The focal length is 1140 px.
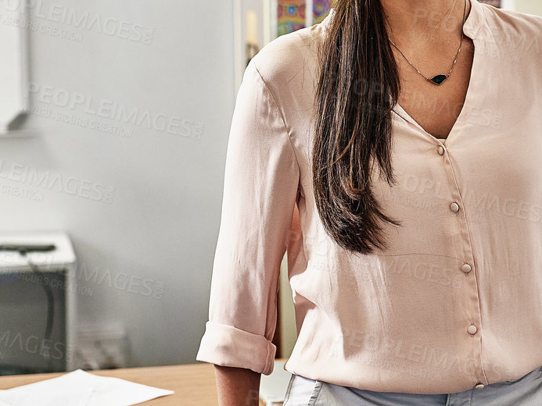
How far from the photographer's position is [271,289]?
1.44 m

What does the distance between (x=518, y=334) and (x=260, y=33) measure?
1.96 meters

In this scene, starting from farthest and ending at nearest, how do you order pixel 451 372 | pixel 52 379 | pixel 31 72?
pixel 31 72 > pixel 52 379 > pixel 451 372

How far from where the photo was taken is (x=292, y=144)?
139 cm

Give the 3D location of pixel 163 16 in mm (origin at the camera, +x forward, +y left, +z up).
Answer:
(3474, 324, 566)

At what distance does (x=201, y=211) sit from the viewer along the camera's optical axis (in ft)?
11.8

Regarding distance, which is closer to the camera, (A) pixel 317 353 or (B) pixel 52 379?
(A) pixel 317 353

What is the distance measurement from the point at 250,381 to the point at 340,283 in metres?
0.19

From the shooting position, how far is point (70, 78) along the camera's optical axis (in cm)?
346

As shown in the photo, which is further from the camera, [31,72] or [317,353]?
[31,72]

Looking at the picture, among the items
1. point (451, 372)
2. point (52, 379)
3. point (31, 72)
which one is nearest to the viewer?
point (451, 372)

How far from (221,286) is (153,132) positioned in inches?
84.4

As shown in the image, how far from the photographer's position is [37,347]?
11.5 feet

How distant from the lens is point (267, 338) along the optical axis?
4.76 feet

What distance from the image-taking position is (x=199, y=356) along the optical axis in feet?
4.68

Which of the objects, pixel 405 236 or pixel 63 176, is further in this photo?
pixel 63 176

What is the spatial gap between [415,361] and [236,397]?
245mm

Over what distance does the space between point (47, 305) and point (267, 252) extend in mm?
2178

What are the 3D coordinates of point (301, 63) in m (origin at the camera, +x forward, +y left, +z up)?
(1.40, -0.04, 0.17)

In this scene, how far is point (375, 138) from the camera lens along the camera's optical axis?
53.6 inches

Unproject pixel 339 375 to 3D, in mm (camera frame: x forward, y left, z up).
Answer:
(1360, -81, -202)

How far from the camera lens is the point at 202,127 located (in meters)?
3.54

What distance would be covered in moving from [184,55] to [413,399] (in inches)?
90.4
